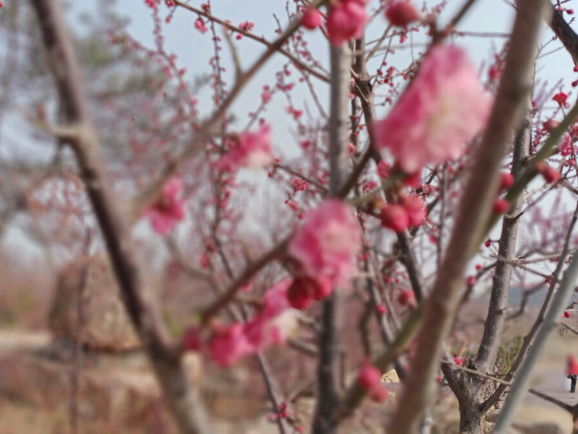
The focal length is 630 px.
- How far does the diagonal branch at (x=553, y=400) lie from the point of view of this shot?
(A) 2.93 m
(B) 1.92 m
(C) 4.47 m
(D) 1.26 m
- A
